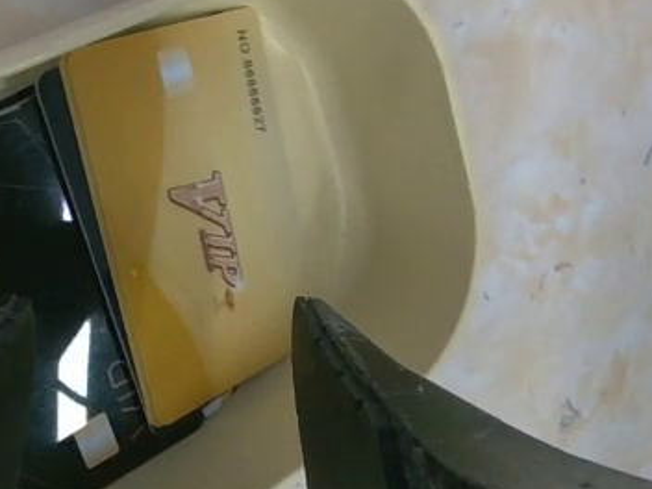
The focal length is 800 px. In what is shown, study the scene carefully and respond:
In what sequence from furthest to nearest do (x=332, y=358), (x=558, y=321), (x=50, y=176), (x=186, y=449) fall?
(x=558, y=321) > (x=186, y=449) > (x=50, y=176) > (x=332, y=358)

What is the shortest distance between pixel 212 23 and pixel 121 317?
0.068 meters

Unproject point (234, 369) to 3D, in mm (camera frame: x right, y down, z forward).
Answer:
(-22, 30, 191)

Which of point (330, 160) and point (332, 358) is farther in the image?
point (330, 160)

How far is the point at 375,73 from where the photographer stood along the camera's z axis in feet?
0.633

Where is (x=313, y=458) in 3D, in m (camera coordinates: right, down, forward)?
(-0.002, 0.033, 0.127)

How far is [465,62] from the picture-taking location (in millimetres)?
241

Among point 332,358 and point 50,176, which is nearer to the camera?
point 332,358

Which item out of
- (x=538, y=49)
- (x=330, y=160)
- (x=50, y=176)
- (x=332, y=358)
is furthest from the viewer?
(x=538, y=49)

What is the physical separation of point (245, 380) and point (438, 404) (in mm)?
102

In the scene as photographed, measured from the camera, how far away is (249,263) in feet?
0.628

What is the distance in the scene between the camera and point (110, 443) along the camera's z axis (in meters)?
0.174

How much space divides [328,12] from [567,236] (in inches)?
5.25

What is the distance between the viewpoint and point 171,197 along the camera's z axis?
174 mm

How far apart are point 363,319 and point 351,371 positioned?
98 millimetres

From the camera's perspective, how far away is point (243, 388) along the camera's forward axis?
19.6 cm

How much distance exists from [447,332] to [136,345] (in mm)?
70

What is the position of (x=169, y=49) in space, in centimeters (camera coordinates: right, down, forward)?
(-3.3, -4.2, 16.7)

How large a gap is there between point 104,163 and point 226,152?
3.3cm

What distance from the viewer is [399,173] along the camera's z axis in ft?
0.668

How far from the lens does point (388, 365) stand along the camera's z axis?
113mm

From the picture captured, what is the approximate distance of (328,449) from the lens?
0.117 metres
